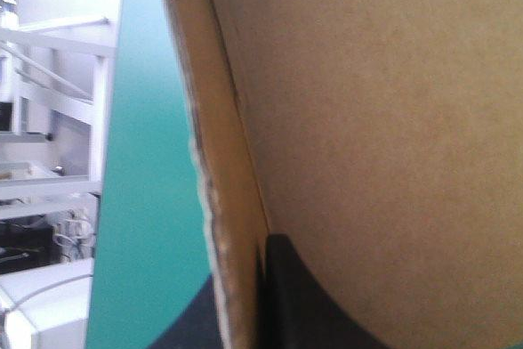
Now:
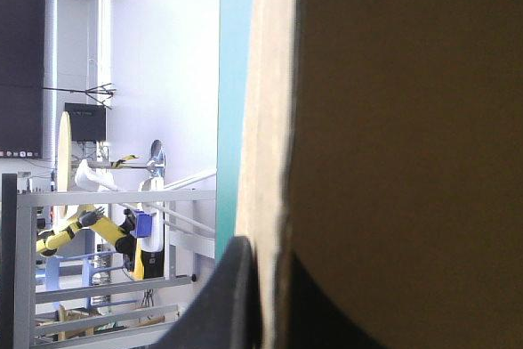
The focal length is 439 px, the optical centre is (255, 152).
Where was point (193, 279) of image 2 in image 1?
[48, 138]
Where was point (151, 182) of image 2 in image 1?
[0, 18]
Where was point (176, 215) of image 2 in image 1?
[32, 62]
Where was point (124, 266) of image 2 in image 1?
out of view
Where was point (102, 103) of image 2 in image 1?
out of view
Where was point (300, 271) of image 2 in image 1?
on the gripper
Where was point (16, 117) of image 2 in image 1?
out of view
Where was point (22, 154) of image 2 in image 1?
out of view
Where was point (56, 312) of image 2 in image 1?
out of view
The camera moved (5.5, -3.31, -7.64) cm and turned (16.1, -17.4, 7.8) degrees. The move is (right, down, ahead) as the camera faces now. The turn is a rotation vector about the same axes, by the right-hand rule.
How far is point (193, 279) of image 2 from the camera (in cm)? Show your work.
Match in image 1: (48, 138)
Lens distortion: small
Corrected for the turn = (48, 138) rotated by (-16.1, 17.4, -7.8) degrees = (199, 278)
Shift in x = 199 - 193 = 6 px, too small to triangulate
Estimated depth: about 286.8 cm
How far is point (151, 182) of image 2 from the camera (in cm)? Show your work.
Match in image 1: (0, 18)
Lens distortion: small
Corrected for the turn = (0, 18) rotated by (-16.1, 17.4, -7.8) degrees = (156, 175)
Shift in y = 175 - 182 = -7 px, too small to triangulate
Estimated depth: about 233.4 cm
